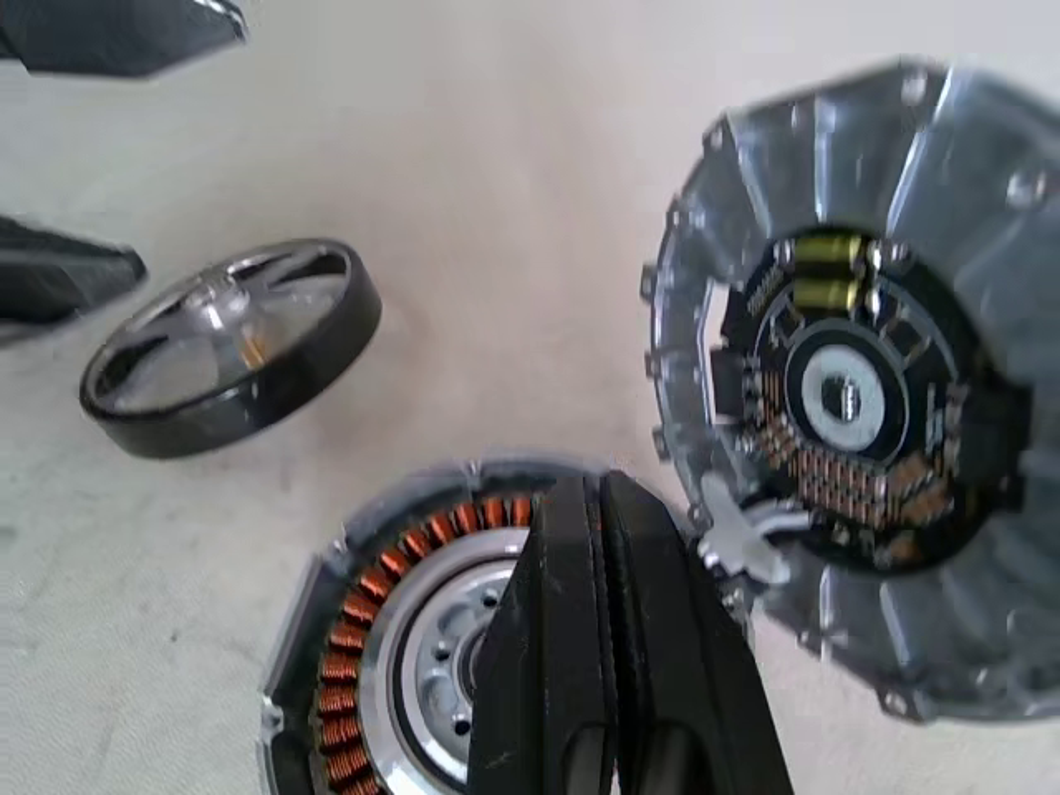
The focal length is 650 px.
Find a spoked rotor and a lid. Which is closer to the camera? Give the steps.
Spoked rotor: pixel (232, 413), depth ≈ 15.3 cm
Lid: pixel (863, 399), depth ≈ 9.0 cm
Compare the depths: 9.0 < 15.3
Closer to the camera: lid
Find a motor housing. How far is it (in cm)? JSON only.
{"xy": [356, 640], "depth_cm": 12.7}
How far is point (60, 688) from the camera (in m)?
0.146
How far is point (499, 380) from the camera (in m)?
0.201
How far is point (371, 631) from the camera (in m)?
0.127
